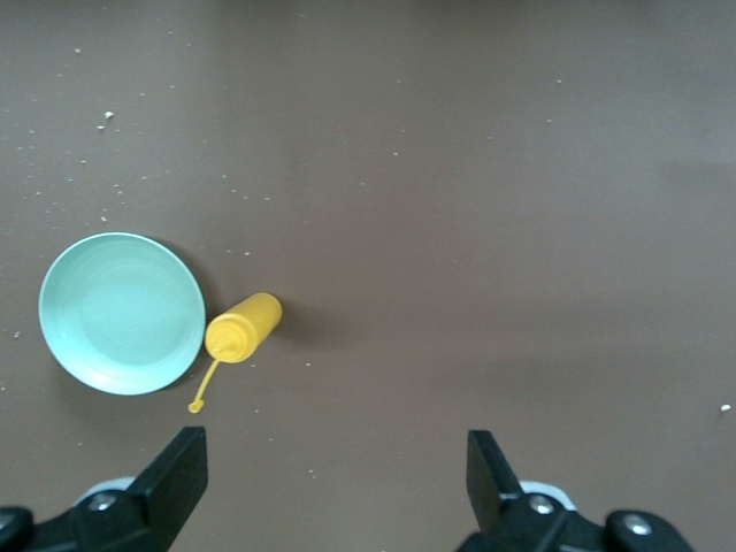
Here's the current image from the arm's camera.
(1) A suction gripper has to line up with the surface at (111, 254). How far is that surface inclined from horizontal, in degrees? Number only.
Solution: 21
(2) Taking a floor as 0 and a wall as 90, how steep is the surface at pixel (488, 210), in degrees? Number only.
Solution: 0
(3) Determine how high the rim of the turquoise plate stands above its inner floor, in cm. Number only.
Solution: 2.1
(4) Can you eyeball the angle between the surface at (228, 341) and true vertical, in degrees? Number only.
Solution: 82
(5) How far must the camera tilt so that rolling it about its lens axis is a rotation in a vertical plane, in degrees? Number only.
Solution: 83
